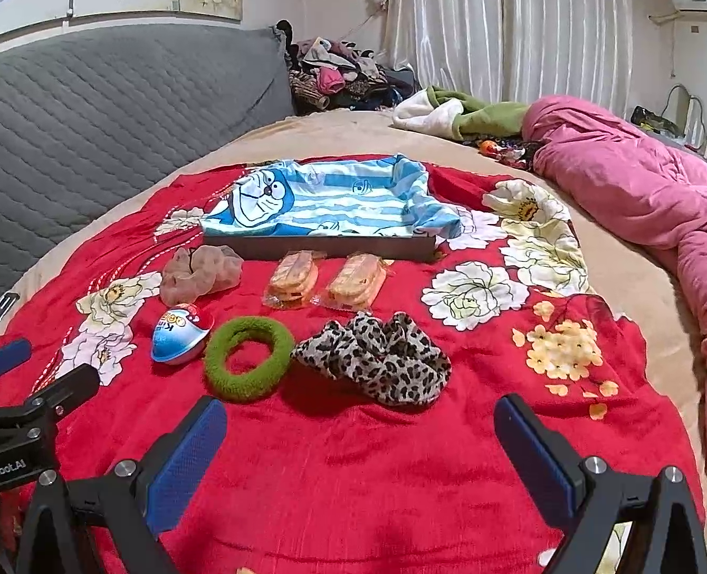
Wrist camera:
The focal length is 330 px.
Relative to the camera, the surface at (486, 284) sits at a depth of thirteen inches.
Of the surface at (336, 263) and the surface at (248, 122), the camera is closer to the surface at (336, 263).
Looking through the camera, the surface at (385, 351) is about eight inches away.
